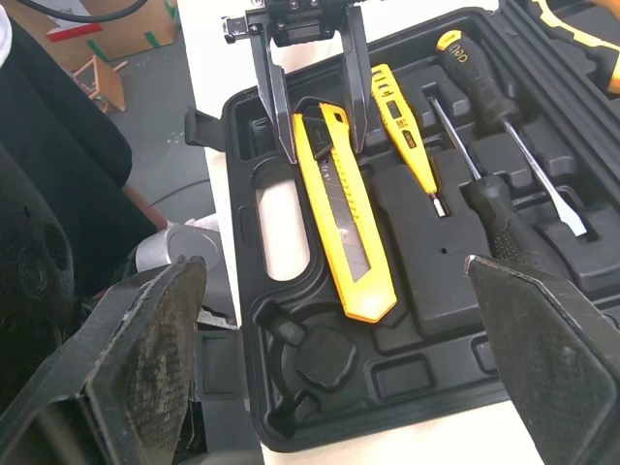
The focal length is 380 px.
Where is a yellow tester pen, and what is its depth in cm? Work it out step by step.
Location: (400, 107)
Opposite edges: (397, 148), (420, 136)
Apparent size = sqrt((420 - 397)**2 + (148 - 136)**2) = 26 px
Actual size ~ 1.6 cm
Depth = focal length * actual size / apparent size = 380 * 1.6 / 26 = 23.4 cm
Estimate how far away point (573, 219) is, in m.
0.174
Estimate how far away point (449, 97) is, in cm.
22.9
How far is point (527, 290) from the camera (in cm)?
7.3
